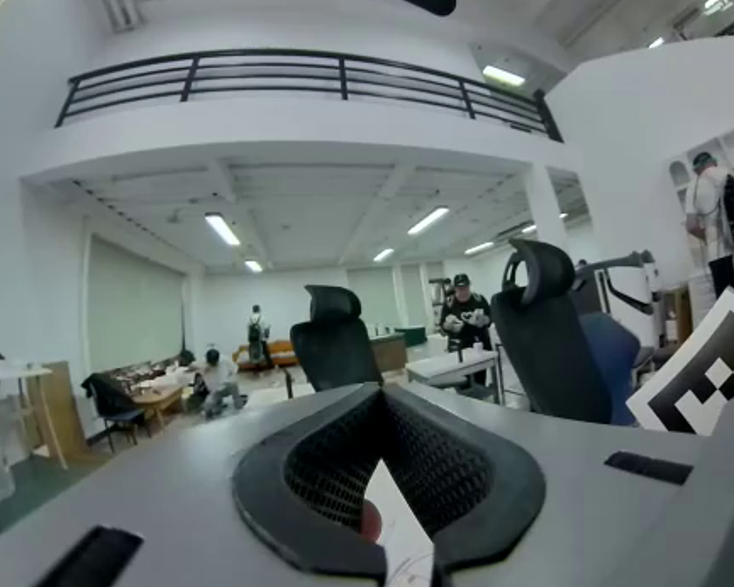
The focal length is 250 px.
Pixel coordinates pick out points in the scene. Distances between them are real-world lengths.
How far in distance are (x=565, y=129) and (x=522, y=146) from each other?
102.7cm

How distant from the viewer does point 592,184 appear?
7.529ft

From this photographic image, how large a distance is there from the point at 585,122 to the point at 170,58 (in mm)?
4577

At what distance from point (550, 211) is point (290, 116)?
2.644 metres

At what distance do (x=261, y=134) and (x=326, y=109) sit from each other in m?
0.543

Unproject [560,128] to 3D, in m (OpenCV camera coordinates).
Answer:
(2.576, -2.110, 2.440)

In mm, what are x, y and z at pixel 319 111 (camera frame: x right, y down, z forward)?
(-377, -1396, 1653)

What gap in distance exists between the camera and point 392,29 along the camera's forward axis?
6.825 ft

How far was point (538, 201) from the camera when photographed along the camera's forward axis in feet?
7.579

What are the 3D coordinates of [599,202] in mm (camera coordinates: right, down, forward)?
(2783, -998, 2278)

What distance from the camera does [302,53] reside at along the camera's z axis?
68.85 inches

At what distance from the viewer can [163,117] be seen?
1.331 meters

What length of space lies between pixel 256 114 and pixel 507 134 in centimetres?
243.5

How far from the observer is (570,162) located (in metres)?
2.477

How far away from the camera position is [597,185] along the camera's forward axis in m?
2.237

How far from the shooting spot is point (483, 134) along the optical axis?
2.078 m

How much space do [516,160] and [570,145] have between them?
3.879 ft

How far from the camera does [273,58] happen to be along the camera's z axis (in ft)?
5.563
